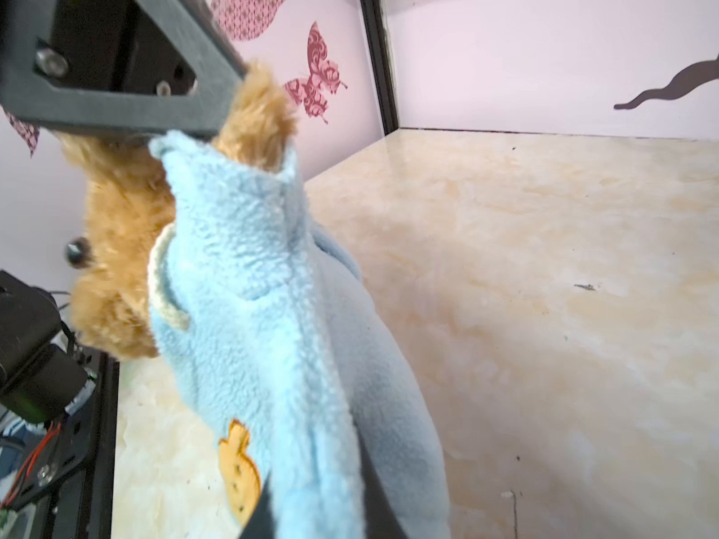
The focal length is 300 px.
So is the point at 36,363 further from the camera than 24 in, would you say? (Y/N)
N
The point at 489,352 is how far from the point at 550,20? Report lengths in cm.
51.3 cm
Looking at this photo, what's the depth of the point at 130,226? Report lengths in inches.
4.0 in
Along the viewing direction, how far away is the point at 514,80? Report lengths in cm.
56.3 cm
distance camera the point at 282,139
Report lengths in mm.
73 mm
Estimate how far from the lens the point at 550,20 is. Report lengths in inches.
19.3 in
